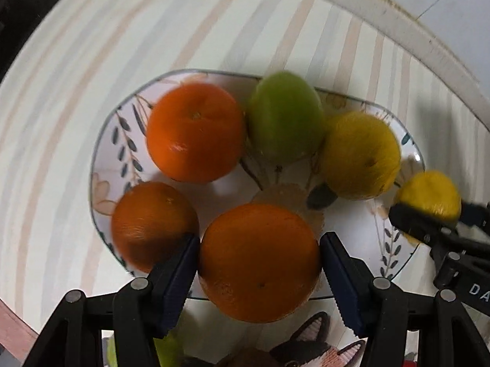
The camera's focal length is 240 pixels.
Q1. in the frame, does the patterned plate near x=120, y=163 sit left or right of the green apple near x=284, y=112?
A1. left

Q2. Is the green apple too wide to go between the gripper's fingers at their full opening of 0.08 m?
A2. No.

